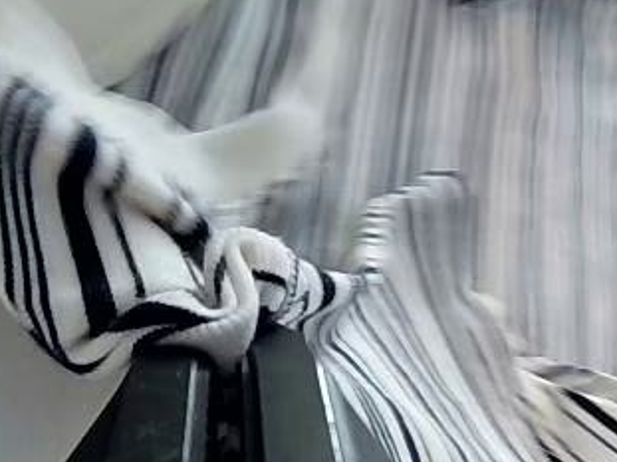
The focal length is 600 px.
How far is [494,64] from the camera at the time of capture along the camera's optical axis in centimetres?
24.5

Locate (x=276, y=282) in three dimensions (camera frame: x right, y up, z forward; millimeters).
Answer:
(-6, -10, 113)

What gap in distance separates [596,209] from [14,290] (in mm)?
256

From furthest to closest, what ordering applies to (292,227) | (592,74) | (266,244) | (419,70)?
(592,74) > (419,70) > (292,227) > (266,244)

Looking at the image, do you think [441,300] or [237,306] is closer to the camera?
[237,306]

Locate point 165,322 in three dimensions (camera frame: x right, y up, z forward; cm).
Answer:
(-2.0, -1.3, 8.1)

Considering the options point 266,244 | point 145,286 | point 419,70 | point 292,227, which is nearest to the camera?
point 145,286

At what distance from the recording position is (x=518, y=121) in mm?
249

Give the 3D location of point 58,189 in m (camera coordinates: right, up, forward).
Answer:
(-0.036, 0.006, 0.084)

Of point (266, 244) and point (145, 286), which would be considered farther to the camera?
point (266, 244)

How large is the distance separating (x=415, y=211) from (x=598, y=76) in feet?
0.58

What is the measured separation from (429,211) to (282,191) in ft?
0.17

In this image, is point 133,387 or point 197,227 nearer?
point 133,387

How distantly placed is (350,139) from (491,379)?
0.268 feet

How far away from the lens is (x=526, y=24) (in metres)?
0.26

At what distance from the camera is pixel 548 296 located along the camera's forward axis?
22.8cm

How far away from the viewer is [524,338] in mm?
207

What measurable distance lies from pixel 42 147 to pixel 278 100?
8.0cm

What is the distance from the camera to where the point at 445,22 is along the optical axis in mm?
228

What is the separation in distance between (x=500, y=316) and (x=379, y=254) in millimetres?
58

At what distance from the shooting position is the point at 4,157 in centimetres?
8.3

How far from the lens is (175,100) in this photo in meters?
0.13

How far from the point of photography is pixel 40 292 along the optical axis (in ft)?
0.27
